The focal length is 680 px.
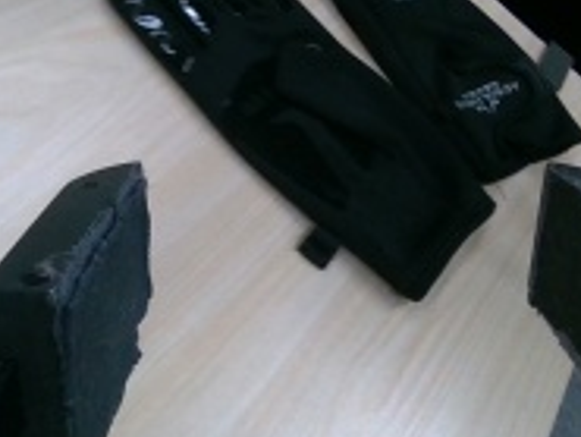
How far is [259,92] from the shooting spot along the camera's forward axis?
29.5cm

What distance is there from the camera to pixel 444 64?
364 millimetres

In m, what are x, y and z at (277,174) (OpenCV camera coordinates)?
(-0.005, -0.018, 0.280)

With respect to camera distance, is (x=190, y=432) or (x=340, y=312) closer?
(x=190, y=432)

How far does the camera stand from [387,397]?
10.24 inches

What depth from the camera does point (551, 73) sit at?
0.425 m

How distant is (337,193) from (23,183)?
0.122 metres

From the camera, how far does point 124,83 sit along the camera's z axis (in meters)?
0.276

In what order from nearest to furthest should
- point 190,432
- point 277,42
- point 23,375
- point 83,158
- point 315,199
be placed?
point 23,375 < point 190,432 < point 83,158 < point 315,199 < point 277,42

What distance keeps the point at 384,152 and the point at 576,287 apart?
0.217 m

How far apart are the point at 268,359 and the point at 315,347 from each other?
2.0 centimetres

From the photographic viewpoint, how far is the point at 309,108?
0.300 metres

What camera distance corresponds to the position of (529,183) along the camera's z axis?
36.2cm

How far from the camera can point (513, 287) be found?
0.319 m

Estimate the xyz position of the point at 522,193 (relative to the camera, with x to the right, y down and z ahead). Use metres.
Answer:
(0.121, -0.014, 0.356)

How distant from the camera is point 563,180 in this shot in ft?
0.315

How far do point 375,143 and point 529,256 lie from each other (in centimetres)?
9.8

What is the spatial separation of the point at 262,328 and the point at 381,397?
0.172 feet

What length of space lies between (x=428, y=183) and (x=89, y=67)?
0.507 ft

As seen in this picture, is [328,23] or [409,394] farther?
[328,23]

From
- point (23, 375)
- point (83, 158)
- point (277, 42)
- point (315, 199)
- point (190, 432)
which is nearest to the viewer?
point (23, 375)

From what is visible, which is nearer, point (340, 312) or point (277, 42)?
point (340, 312)

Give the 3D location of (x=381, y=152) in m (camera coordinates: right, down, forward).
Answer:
(0.041, -0.030, 0.306)
